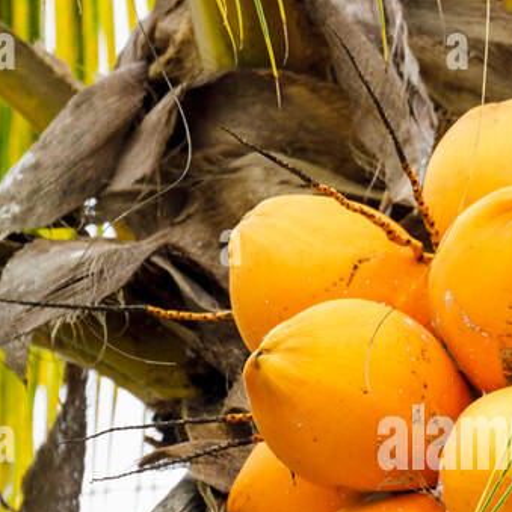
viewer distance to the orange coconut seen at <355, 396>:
2.74 m
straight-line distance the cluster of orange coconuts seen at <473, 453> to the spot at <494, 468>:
0.03 m
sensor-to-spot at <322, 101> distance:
3.41 m
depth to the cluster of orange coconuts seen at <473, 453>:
2.64 m
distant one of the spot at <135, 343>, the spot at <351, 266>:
The spot at <135, 343>
